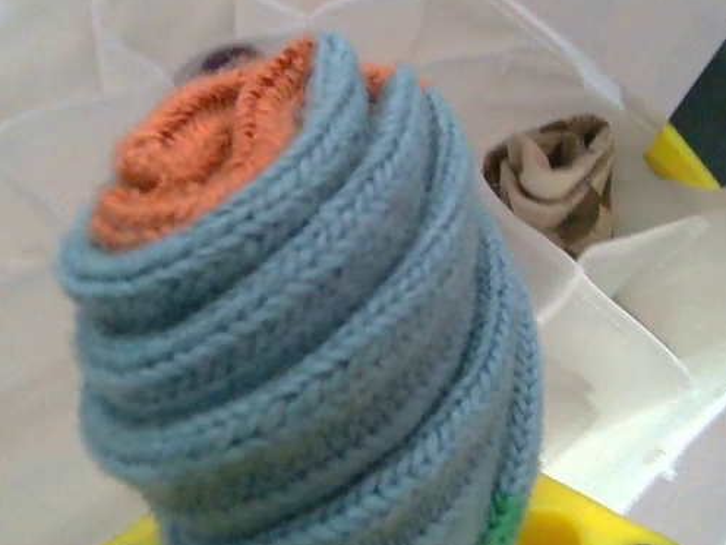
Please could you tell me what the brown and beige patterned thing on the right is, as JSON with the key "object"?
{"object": "rolled-up piece of cloth"}
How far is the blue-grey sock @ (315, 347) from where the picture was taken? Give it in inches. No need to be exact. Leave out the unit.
2
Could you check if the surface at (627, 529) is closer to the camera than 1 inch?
no
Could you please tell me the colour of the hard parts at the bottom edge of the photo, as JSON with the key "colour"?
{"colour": "yellow"}
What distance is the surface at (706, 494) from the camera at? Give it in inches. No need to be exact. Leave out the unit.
11
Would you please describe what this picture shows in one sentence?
A rolled-up blue-grey and orange knitted item, which looks like a sock, is seen up close in front of white fabric compartments, with another rolled piece of cloth in the background.
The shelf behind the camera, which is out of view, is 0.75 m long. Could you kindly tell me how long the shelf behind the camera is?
The shelf behind the camera is 0.75 m long.
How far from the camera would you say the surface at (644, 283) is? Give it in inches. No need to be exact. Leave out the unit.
11
